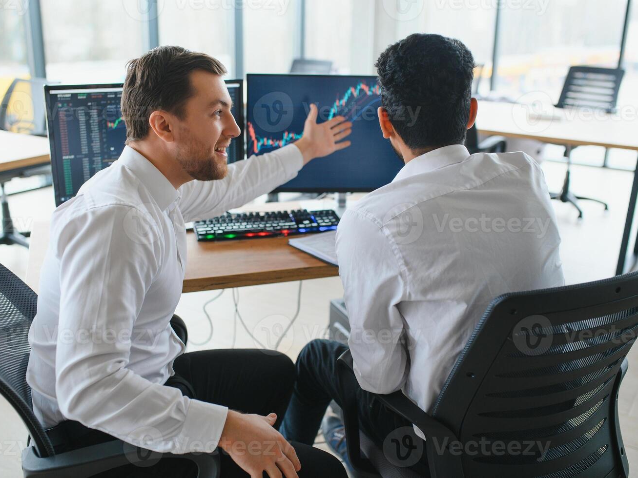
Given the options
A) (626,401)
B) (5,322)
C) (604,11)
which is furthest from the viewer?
(604,11)

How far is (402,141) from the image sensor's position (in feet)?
4.13

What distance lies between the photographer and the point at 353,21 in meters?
6.93

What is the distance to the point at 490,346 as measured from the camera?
0.96 meters

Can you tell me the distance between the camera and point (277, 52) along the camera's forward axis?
669 centimetres

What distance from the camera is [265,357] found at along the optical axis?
1628mm

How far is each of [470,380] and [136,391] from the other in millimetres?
554

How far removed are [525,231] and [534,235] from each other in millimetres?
22

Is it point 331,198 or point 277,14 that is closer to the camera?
point 331,198

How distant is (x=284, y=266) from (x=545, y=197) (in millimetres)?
713

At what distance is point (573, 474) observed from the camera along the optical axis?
1.18 m

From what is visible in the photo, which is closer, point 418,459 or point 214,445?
point 214,445

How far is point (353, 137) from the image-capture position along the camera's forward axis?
2.05m

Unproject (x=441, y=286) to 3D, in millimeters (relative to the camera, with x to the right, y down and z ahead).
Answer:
(218, 84, 1093)

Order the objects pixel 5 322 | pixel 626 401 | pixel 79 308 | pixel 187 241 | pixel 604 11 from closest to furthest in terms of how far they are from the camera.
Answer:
pixel 79 308 < pixel 5 322 < pixel 187 241 < pixel 626 401 < pixel 604 11

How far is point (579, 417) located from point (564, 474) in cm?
11

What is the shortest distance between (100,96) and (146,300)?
0.84 m

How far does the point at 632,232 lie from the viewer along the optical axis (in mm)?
4078

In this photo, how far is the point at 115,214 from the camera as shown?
109cm

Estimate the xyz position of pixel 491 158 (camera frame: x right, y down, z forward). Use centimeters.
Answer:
(35, -16, 125)

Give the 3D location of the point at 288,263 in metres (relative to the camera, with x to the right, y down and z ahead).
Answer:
(-0.09, 0.07, 1.70)

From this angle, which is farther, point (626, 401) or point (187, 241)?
point (626, 401)

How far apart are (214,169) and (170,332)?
1.30ft
